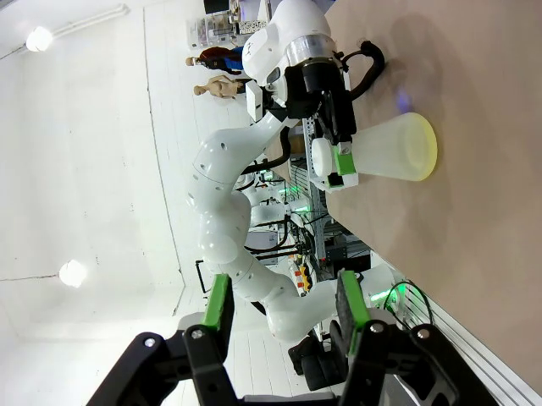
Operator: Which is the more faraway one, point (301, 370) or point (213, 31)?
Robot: point (213, 31)
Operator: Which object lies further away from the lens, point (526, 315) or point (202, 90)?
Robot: point (202, 90)
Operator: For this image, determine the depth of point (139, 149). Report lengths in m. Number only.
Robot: 4.07
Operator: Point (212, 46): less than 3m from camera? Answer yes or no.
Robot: No.
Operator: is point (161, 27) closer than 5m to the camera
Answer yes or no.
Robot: Yes.
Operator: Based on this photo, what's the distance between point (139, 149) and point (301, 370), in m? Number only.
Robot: 3.56
